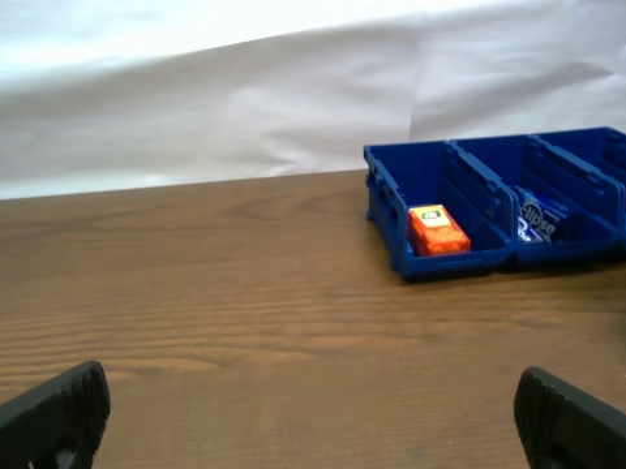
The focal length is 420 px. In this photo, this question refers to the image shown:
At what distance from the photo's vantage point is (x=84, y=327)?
36.2 cm

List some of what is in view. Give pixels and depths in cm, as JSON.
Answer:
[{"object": "blue three-compartment tray", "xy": [442, 266], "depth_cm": 37.9}, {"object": "blue-wrapped candy", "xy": [536, 223], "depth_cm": 42.1}, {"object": "orange candy", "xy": [438, 228], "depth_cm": 39.5}]

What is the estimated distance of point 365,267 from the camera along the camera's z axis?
423mm

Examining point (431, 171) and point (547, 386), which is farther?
point (431, 171)

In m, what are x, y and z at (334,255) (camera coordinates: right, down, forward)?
(0.022, 0.022, 0.441)

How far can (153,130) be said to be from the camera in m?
0.57

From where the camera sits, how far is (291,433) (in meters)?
0.27

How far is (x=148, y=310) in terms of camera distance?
1.239 feet

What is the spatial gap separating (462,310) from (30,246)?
47.3 cm

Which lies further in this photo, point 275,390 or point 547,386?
point 275,390

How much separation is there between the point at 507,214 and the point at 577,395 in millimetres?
322

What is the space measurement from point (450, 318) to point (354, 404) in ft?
0.39

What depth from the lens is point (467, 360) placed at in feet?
1.04

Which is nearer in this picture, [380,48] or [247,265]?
[247,265]

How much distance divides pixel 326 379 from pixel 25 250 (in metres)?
0.39

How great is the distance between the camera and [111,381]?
31.1cm

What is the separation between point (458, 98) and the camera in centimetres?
58.6

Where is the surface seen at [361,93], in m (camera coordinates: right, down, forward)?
(0.065, -0.189, 0.567)
